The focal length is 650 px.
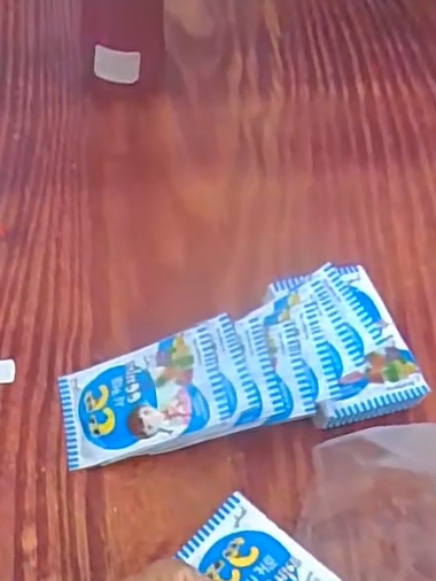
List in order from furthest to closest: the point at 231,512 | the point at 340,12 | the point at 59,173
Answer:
1. the point at 340,12
2. the point at 59,173
3. the point at 231,512

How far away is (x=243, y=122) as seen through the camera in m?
0.579

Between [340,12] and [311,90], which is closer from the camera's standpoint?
[311,90]

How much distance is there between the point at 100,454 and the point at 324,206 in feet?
0.872

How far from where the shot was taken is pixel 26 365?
41.8 centimetres

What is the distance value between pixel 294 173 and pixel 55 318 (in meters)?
0.228

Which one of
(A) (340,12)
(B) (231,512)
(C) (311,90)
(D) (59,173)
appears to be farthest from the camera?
(A) (340,12)

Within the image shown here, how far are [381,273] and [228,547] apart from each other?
0.243 metres

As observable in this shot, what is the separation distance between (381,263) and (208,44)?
274 millimetres

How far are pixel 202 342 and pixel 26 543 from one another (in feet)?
0.520

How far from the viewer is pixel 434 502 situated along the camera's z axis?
0.384 meters

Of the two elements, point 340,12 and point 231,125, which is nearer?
point 231,125

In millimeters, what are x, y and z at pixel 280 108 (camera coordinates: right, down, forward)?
(50, -149, 596)

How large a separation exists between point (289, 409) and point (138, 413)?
9.0 centimetres

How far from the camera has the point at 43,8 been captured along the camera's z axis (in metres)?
0.638

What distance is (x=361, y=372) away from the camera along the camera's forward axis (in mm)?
418

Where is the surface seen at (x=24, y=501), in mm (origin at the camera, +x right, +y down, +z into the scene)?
(-115, 125, 365)

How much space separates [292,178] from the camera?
54.8 centimetres

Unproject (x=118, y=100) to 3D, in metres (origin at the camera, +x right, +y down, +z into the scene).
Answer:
(-0.086, -0.156, 0.578)

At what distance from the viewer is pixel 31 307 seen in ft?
1.462

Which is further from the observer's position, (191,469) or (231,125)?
(231,125)

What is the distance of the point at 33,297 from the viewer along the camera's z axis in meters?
0.450

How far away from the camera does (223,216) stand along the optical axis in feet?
1.699
